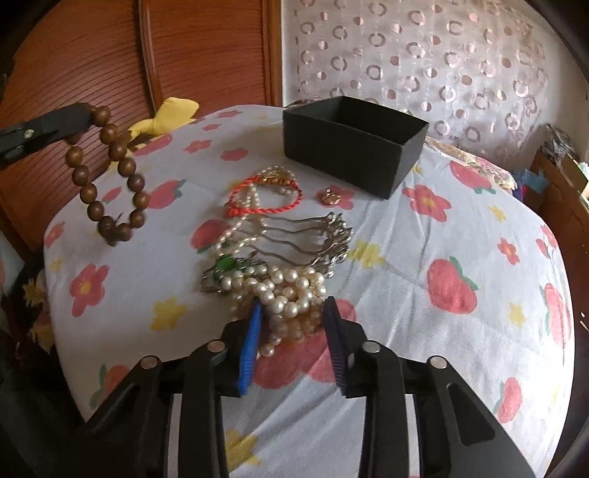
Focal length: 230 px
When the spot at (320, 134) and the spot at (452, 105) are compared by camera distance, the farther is the spot at (452, 105).
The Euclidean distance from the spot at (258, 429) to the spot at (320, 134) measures 9in.
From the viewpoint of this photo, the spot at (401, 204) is 8in away.
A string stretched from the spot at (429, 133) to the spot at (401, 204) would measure 77in.
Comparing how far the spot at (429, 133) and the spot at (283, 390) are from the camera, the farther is the spot at (429, 133).
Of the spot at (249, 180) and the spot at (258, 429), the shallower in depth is the spot at (258, 429).
